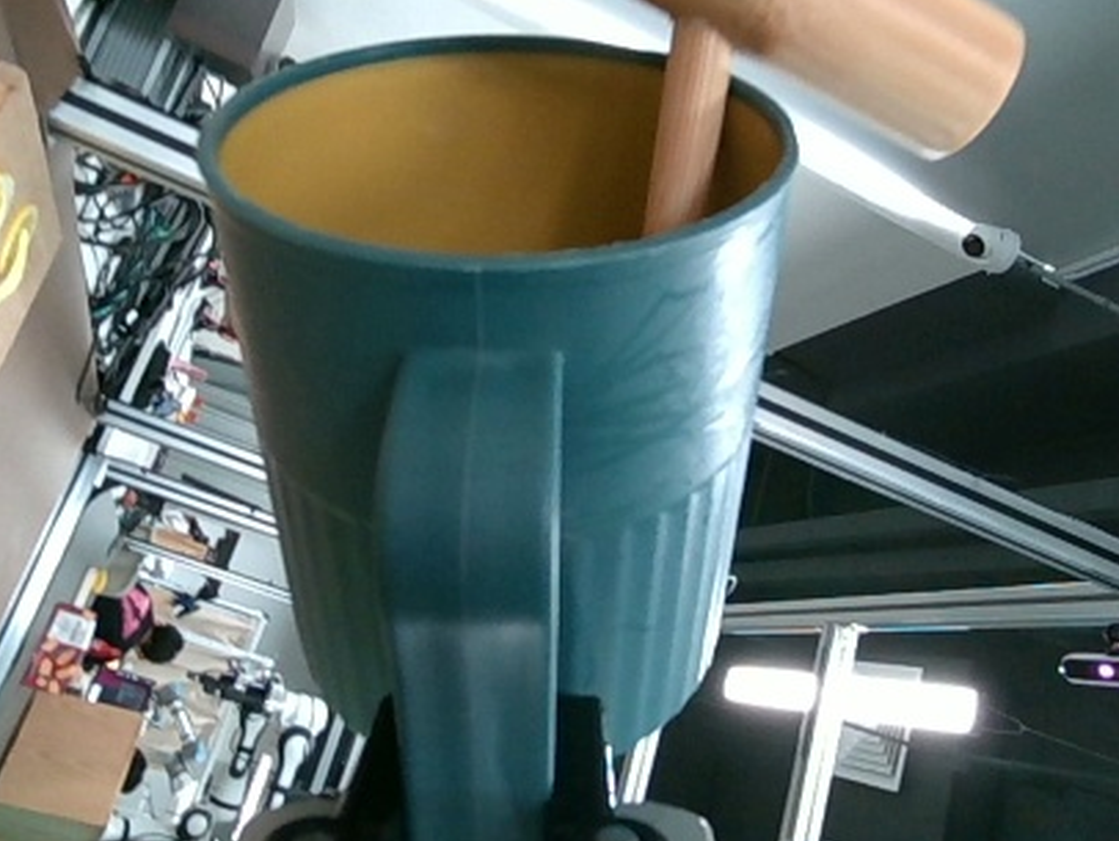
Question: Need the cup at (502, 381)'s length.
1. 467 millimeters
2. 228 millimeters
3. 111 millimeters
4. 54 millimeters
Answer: 3

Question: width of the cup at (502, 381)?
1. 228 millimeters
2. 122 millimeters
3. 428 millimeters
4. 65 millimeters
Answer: 4

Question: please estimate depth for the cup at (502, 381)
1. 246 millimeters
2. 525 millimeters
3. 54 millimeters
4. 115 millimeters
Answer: 4

